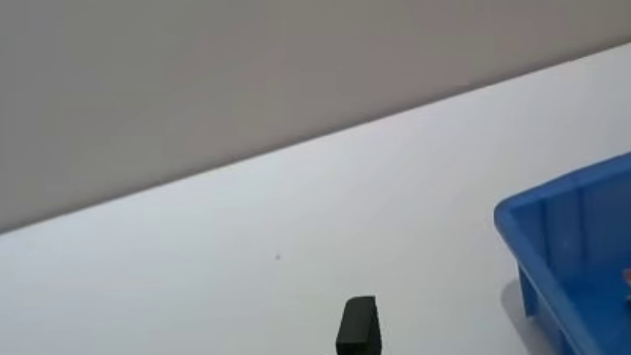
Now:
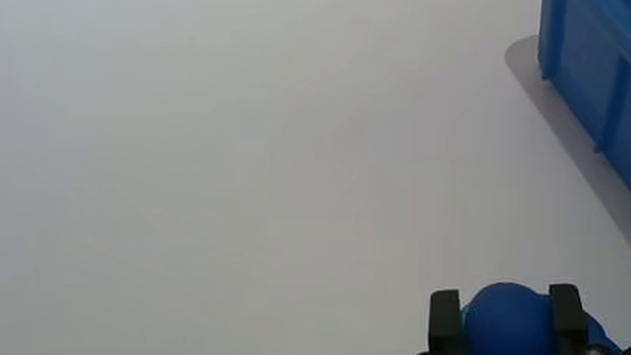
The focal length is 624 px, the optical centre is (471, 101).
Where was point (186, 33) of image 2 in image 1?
[267, 292]
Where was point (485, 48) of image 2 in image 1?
[484, 290]
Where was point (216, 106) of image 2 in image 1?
[286, 353]
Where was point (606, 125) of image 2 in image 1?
out of view
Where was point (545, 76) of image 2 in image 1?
[528, 314]
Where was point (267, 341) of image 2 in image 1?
out of view
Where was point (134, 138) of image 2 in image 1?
out of view
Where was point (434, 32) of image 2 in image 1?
[447, 278]
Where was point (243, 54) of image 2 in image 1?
[306, 307]
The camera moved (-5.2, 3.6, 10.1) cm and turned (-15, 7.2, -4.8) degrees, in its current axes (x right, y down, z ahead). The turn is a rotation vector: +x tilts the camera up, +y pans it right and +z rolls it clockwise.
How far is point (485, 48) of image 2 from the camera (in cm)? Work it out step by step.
In image 1: (484, 290)
Lens distortion: small
With the camera's turn undone = (484, 290) rotated by (15, -7.2, 4.8) degrees = (397, 119)
Shift in x = 397 - 485 = -88 px
Pixels from centre = 397 - 471 = -74 px
Depth = (focal length * move right - pixels from centre * move ahead) / shift = (624 * (-5.2) - (-74) * 10.1) / (-88) = (-3244.8 - (-747.4)) / (-88) = -2497.4 / (-88) = 28.4 cm
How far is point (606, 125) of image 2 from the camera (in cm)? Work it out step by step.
In image 1: out of view, so can't triangulate
Depth by eye ≈ 22.9 cm
